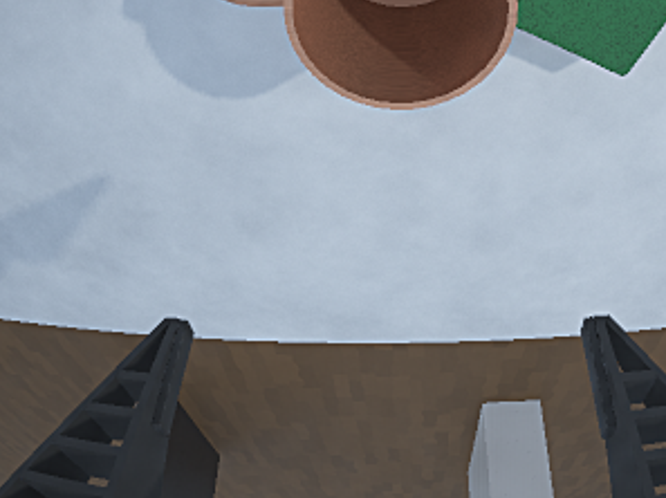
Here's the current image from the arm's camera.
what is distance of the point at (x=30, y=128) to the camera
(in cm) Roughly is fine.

Close to 35 cm.

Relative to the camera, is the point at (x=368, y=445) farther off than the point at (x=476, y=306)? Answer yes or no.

yes

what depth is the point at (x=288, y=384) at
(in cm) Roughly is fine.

212 cm from the camera.

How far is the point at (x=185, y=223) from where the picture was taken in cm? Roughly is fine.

Its depth is about 40 cm.

